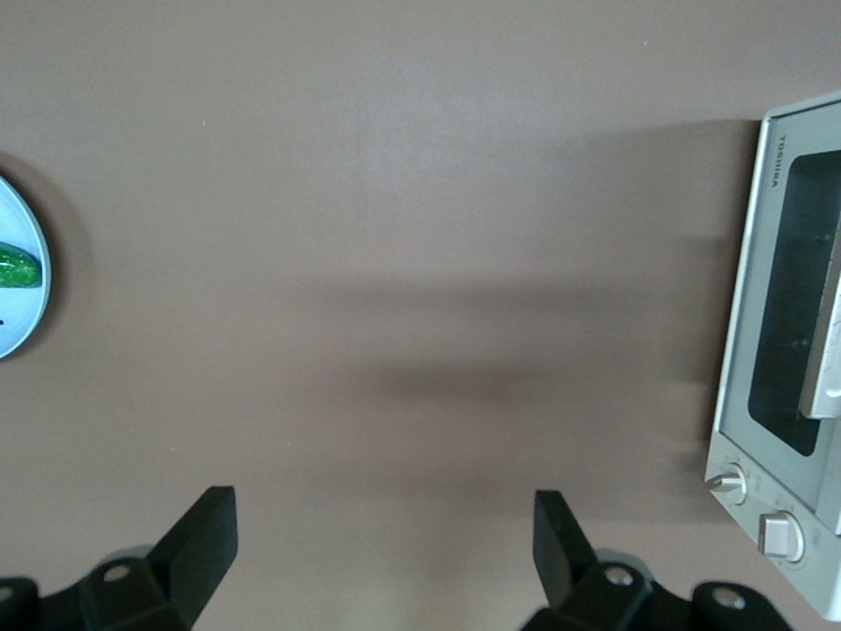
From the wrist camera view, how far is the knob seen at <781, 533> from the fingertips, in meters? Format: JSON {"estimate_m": 0.378}
